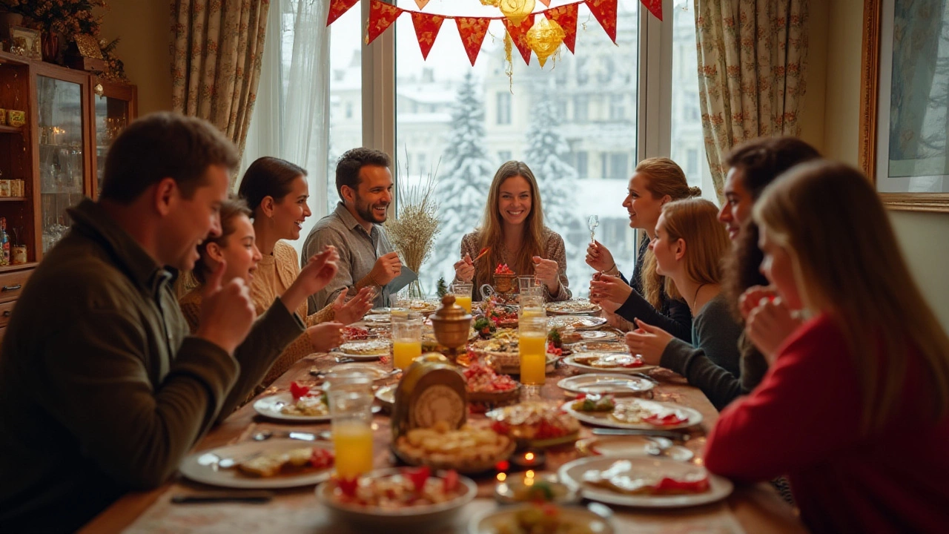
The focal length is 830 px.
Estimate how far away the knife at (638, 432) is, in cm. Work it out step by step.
Opposite edges: (591, 430), (690, 437)
Real size parallel to the image plane ≈ 19.7 cm
Size in the image = √((690 - 591)² + (437 - 430)²) = 99 px
Distance = focal length × real size / size in the image = 830 × 19.7 / 99 = 165.2 cm
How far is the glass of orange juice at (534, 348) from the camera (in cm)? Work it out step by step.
Opposite edges: (532, 311), (532, 385)
Real size parallel to the image plane ≈ 19.6 cm
Size in the image = 385 - 311 = 74 px
Distance = focal length × real size / size in the image = 830 × 19.6 / 74 = 219.8 cm
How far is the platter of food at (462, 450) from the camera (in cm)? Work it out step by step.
Opposite edges: (393, 446), (515, 446)
Real size parallel to the image plane ≈ 21.1 cm
Size in the image = 515 - 393 = 122 px
Distance = focal length × real size / size in the image = 830 × 21.1 / 122 = 143.5 cm
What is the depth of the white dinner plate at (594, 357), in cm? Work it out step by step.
Opposite edges: (564, 363), (653, 365)
Real size parallel to the image plane ≈ 25.2 cm
Size in the image = √((653 - 564)² + (365 - 363)²) = 89 px
Distance = focal length × real size / size in the image = 830 × 25.2 / 89 = 235.0 cm
